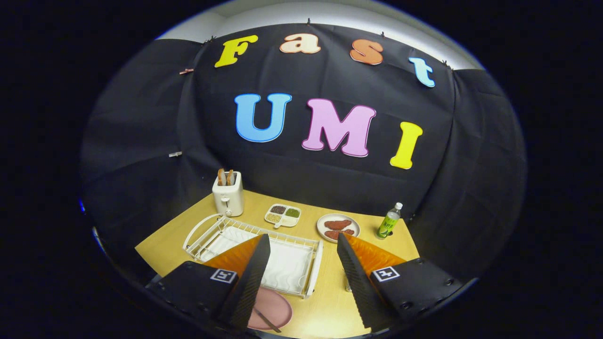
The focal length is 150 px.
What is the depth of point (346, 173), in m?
0.82
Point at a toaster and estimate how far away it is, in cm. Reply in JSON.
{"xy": [227, 193], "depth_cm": 55.8}
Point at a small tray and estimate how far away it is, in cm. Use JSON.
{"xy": [281, 212], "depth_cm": 71.1}
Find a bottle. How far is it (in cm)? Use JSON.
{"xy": [392, 217], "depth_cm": 53.6}
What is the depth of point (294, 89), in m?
0.68
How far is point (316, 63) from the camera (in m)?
0.61
